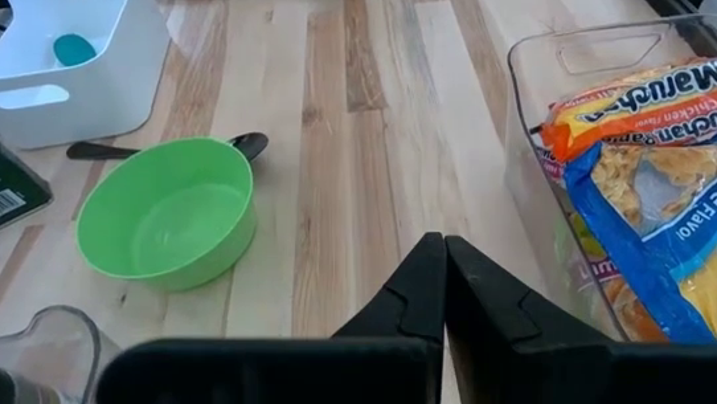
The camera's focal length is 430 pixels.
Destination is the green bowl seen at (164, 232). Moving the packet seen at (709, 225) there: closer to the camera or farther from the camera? farther
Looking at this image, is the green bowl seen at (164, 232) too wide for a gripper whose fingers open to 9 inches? No.
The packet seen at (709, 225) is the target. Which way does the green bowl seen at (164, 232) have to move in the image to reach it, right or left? right
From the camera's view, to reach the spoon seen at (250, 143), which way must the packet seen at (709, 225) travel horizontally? left
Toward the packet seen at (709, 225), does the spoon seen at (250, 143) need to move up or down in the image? down
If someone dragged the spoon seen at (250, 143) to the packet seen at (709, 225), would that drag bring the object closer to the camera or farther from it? closer
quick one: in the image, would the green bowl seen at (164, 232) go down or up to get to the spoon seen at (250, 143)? up
